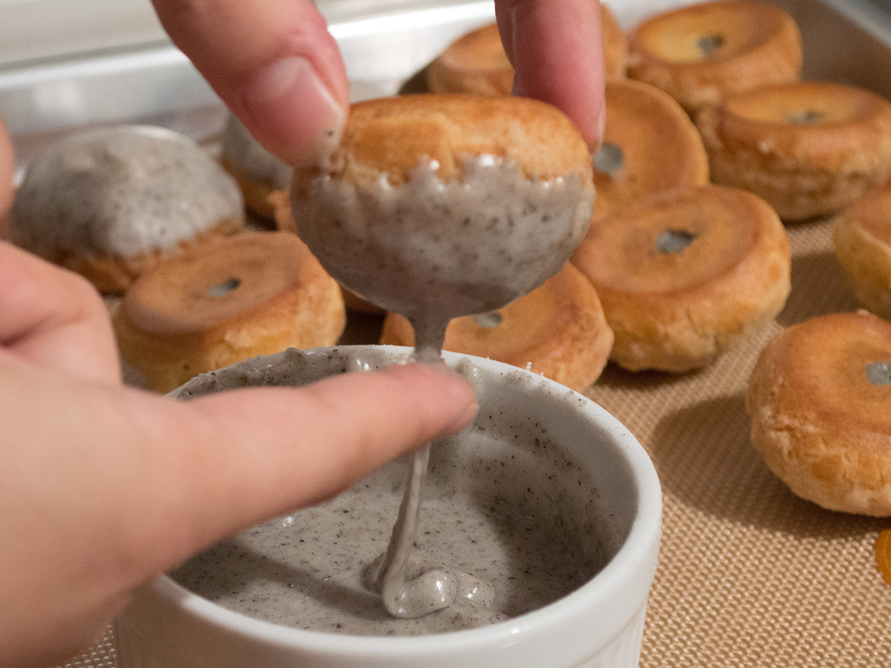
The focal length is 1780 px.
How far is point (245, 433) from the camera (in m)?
0.234
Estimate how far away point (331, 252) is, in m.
0.286
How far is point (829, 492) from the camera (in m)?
0.386
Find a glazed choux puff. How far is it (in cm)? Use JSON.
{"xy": [447, 202], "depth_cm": 27.3}
